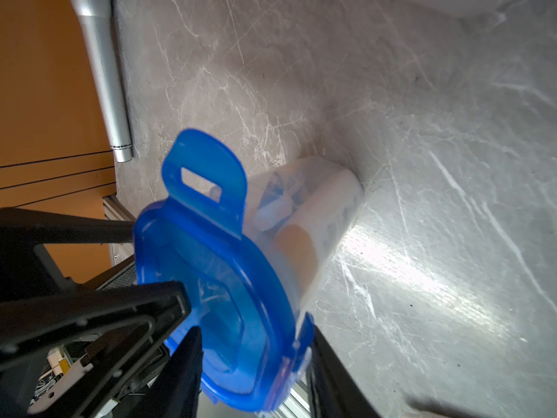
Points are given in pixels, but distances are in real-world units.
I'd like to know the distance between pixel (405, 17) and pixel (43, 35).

19.6 inches or so.

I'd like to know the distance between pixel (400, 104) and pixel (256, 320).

6.1 inches or so.

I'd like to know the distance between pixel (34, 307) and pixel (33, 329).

0.3 inches or so.

